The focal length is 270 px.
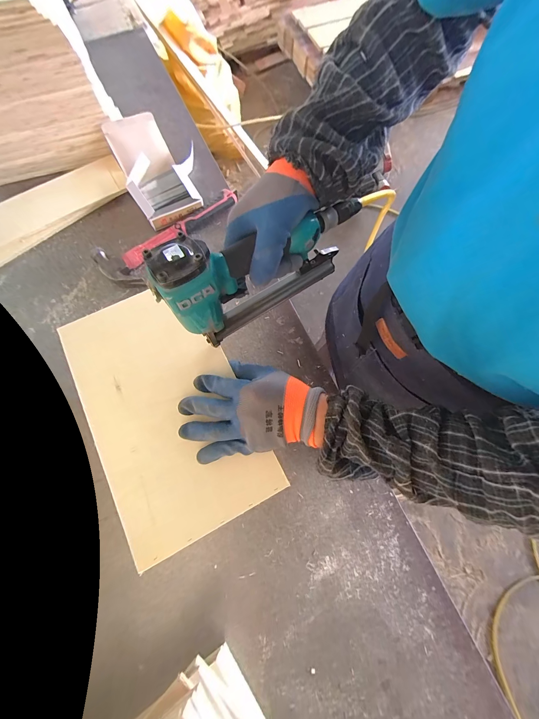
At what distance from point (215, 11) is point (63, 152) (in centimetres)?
186.6

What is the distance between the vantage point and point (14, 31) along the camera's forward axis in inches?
17.83

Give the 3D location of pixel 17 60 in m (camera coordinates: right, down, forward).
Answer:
(-0.449, -0.534, 0.488)

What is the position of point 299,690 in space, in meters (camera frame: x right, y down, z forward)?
(0.043, 0.467, 0.387)

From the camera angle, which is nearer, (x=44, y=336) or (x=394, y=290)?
(x=394, y=290)

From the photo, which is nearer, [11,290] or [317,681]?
[317,681]

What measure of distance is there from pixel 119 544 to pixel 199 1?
2.617m

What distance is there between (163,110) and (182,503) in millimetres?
908

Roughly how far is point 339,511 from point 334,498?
0.021 meters

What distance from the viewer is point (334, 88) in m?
0.257

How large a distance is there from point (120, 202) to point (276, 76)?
1.987m

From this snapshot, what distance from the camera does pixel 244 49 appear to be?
5.809 ft

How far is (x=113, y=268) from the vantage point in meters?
0.557

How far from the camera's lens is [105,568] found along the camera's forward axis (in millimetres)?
435

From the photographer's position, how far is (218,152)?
64.78 inches

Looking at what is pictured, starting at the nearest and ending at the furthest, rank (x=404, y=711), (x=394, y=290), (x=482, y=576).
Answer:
(x=394, y=290)
(x=404, y=711)
(x=482, y=576)

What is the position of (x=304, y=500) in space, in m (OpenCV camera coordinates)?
(0.058, 0.235, 0.456)

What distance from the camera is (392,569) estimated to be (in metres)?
0.430

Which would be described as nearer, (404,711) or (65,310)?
(404,711)

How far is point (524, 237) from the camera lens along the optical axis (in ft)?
0.604

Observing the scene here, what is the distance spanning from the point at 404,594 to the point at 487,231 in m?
0.508

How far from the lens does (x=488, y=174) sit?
19.3cm

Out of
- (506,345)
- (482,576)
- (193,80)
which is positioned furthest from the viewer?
(193,80)
